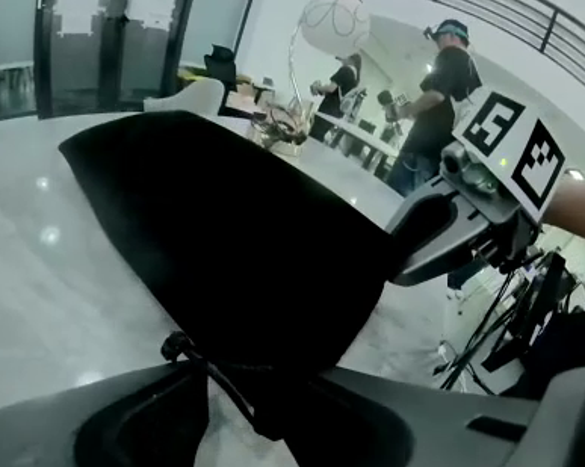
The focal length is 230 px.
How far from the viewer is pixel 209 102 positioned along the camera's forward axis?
0.85m

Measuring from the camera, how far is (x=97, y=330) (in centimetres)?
10.4

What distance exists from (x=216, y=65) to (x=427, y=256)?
9.177 feet

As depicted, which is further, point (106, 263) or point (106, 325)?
point (106, 263)

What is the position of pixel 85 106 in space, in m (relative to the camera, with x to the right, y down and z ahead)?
(-2.312, -1.578, 1.811)

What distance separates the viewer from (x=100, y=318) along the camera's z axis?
0.363 feet

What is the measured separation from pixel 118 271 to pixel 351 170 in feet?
2.12

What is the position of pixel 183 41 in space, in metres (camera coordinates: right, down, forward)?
(-1.229, -2.482, 2.214)

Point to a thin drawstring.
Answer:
[192,354]

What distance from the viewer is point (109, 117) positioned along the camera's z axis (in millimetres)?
348

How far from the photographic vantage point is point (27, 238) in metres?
0.11

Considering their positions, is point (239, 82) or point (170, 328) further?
point (239, 82)

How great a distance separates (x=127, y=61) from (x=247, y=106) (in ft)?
5.13

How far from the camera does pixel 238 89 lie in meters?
2.53

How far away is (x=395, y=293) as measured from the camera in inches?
11.23

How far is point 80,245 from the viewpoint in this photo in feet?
0.46

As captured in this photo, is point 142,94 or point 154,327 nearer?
point 154,327

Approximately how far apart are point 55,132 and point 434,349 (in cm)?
63.3
